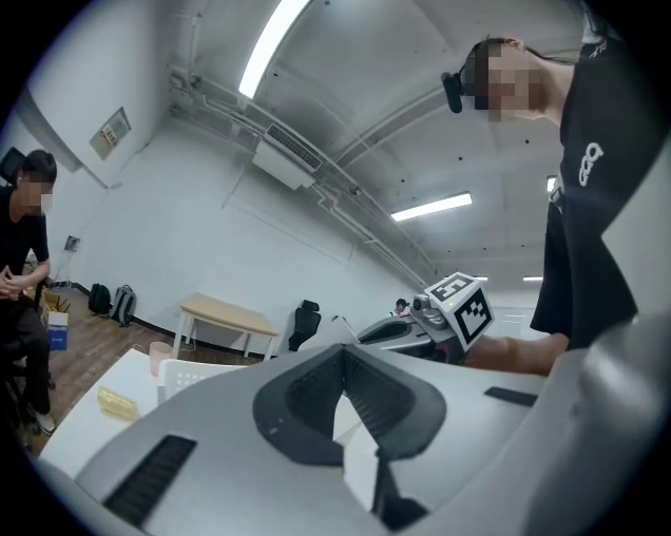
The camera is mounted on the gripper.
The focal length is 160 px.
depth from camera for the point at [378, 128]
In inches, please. 62.0 in.
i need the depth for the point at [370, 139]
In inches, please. Roughly 76.2 in from the viewpoint.
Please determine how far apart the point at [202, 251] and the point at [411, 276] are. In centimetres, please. The distance is about 508.7 cm.
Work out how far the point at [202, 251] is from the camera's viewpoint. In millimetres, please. Depth: 1896 mm.
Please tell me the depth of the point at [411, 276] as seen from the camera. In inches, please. That's 182.1 in.
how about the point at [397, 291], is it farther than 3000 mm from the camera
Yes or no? Yes.
